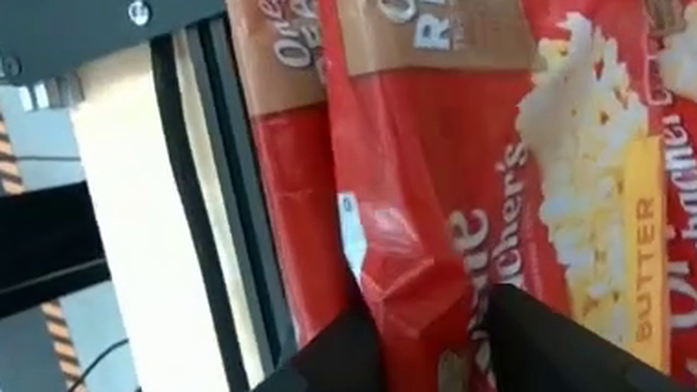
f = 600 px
**Question:** Work out how far the spot at [148, 153] is from the camera's viewpoint. Use a full sentence.
**Answer:** Along the camera's viewing axis, the spot at [148, 153] is 10.8 inches out.

**Question:** So which is further, the spot at [567, 4] or the spot at [594, 381]? Use a full sentence.
**Answer:** Of the spot at [567, 4] and the spot at [594, 381], the one farther from the camera is the spot at [567, 4].

**Question:** Which is at less depth: the spot at [184, 273] or the spot at [394, 107]? Use a full sentence.
**Answer:** When the spot at [184, 273] and the spot at [394, 107] are compared by distance to the camera, the closer is the spot at [394, 107].

**Question:** Does the spot at [37, 249] lie farther from the camera than the spot at [144, 186]? Return a boolean.
**Answer:** True

**Question:** Length of the straight line joining the spot at [37, 249] and the spot at [184, 273]? Use a full sentence.
**Answer:** The estimated distance from the spot at [184, 273] to the spot at [37, 249] is 10.7 inches.

